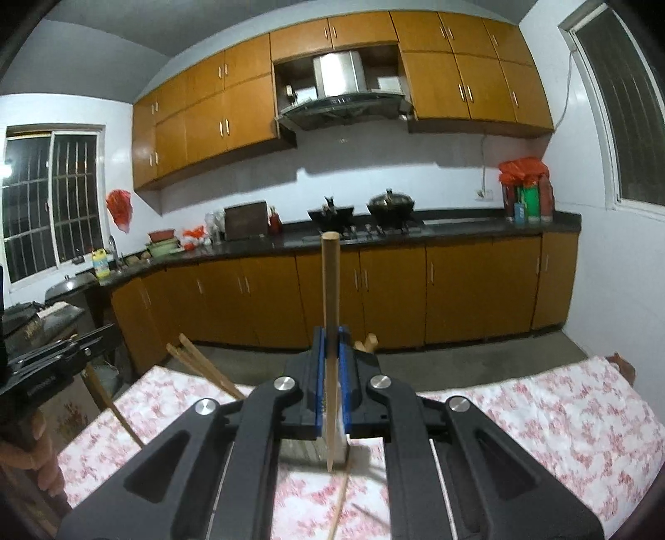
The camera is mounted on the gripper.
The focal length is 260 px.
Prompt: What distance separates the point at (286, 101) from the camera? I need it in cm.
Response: About 165.1 centimetres.

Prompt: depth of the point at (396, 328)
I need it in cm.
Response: About 153.9 centimetres.

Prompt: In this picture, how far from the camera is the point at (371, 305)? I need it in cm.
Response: About 152.0 centimetres.

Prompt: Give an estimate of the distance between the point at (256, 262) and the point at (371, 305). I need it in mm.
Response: About 769 millimetres.

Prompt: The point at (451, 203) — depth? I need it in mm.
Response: About 1780 millimetres.

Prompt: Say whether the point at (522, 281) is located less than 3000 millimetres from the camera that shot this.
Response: Yes.

